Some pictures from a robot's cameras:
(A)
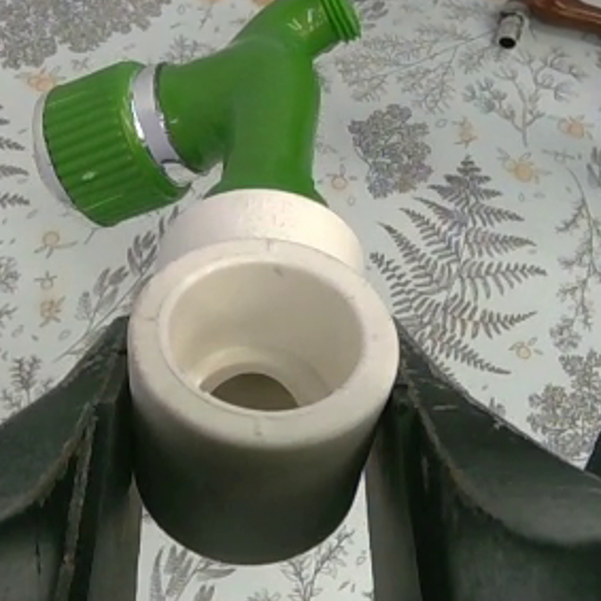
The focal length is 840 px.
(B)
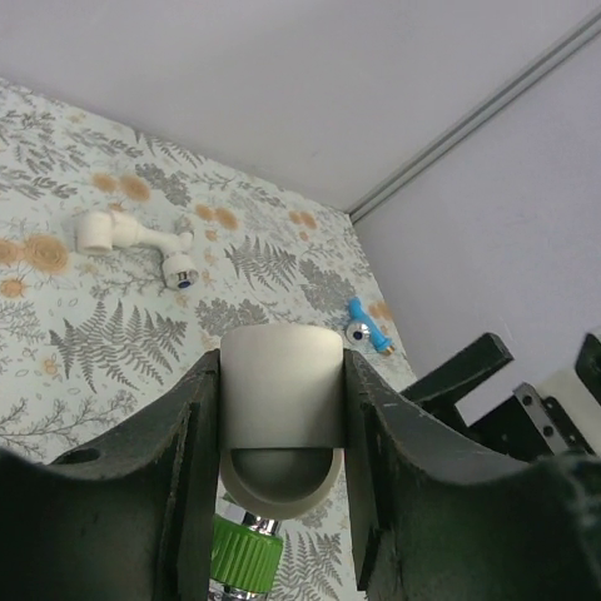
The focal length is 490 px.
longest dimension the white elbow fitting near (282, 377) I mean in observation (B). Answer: 4.9 centimetres
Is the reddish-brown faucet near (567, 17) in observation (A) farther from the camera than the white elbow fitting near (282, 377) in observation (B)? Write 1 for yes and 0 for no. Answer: 1
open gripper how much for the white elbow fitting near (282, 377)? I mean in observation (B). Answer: 3.0 centimetres
